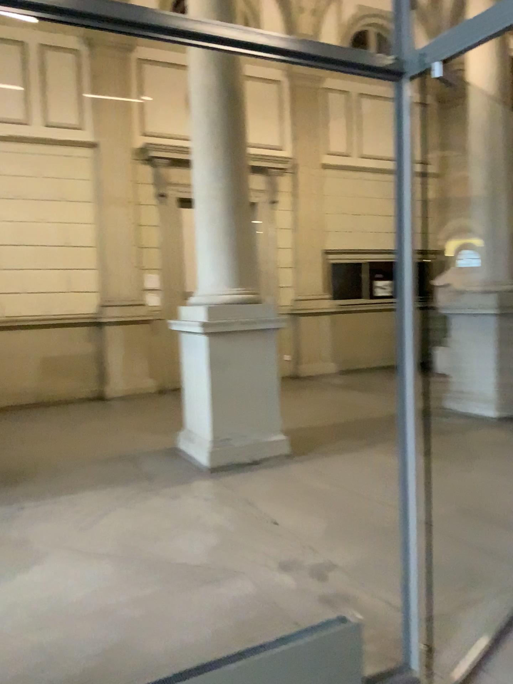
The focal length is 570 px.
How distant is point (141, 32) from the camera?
166 cm

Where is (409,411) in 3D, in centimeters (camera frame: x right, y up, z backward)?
(58, -27, -216)

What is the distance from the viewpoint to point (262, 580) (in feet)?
10.0

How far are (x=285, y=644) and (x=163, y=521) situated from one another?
223cm

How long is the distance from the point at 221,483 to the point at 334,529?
1.24m

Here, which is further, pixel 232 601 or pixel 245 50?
pixel 232 601

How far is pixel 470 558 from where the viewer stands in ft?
10.5

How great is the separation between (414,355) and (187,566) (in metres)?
1.93

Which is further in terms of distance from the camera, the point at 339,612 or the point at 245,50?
the point at 339,612

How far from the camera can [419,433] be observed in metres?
2.14

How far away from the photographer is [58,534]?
371 cm

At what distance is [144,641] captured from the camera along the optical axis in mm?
2533

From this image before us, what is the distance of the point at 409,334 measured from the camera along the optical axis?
2.08 meters

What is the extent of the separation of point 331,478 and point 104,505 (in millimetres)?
1788

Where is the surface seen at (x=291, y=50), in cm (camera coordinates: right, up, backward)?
(11, 95, -187)

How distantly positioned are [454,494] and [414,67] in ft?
10.3

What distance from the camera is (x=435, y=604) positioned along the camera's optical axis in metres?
2.73

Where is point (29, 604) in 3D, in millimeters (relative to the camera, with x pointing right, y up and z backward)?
(-1160, -1342, -2891)

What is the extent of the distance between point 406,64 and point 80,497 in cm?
373

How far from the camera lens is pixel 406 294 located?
2031 millimetres
